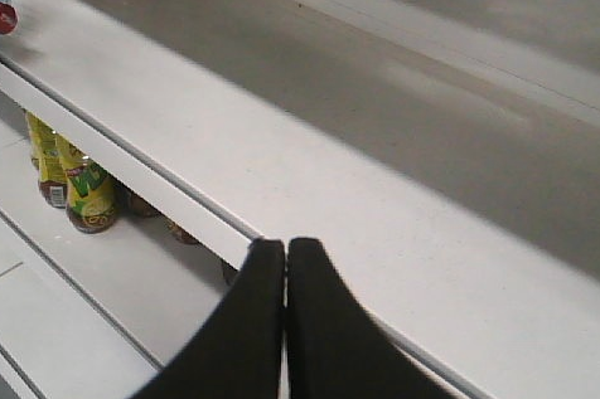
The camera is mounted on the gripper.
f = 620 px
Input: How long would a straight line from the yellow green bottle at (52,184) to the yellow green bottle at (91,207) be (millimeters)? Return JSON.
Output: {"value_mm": 83}
